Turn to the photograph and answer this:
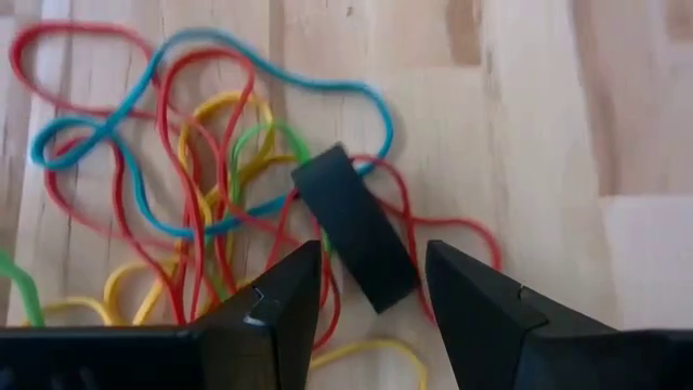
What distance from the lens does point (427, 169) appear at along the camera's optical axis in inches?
5.35

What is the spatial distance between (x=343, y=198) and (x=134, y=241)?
0.254 ft

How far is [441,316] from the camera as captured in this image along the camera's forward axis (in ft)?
0.305

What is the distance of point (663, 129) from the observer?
0.479 feet

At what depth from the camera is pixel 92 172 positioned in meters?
0.127

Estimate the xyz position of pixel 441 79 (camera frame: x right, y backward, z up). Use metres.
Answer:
(0.038, -0.143, 0.048)

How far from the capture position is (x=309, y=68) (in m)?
0.140

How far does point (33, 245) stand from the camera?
121 millimetres

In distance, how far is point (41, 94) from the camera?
0.426 ft

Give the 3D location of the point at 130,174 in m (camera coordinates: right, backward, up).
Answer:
(-0.080, -0.128, 0.008)

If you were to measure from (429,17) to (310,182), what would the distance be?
0.094 meters

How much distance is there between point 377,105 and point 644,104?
0.377ft

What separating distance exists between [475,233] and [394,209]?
0.107 ft

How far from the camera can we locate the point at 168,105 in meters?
0.133

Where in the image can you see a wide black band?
(355,226)
